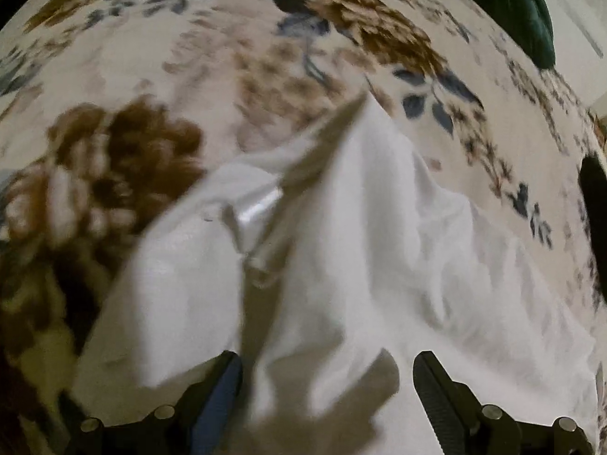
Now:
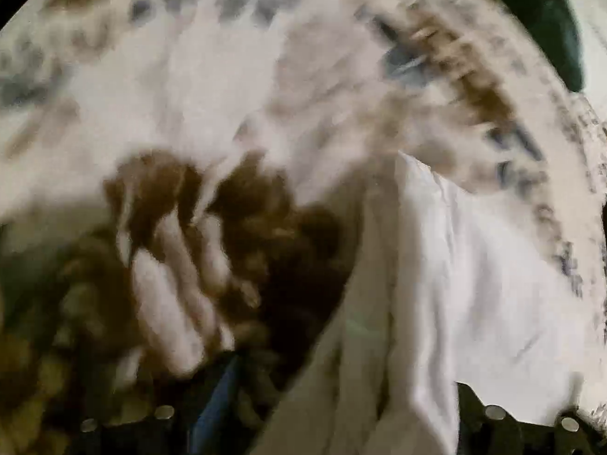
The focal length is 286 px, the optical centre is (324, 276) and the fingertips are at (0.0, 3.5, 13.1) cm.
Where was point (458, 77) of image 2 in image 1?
[372, 33]
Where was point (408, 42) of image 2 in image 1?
[314, 8]
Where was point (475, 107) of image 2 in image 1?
[391, 55]
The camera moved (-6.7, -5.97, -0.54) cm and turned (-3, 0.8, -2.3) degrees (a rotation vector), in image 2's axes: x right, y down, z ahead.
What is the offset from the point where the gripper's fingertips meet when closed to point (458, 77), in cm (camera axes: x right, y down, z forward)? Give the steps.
In image 1: (372, 33)
Lens distortion: too large to triangulate
Estimated depth ≈ 18.1 cm
Right of the camera ≈ 11.5 cm
Down from the camera ≈ -17.1 cm
Offset = (right, down, depth) - fingertips = (11.5, -17.1, 18.1) - (0.0, 3.5, 13.1) = (11.5, -20.6, 5.0) cm
Between the fingers? no
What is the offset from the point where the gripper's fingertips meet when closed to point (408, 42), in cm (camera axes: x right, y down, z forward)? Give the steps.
In image 1: (314, 8)
Lens distortion: too large to triangulate
Estimated depth ≈ 16.2 cm
Right of the camera ≈ 6.6 cm
Down from the camera ≈ -18.5 cm
Offset = (right, down, depth) - fingertips = (6.6, -18.5, 16.2) - (0.0, 3.5, 13.1) = (6.6, -22.0, 3.1) cm
Between the fingers? no
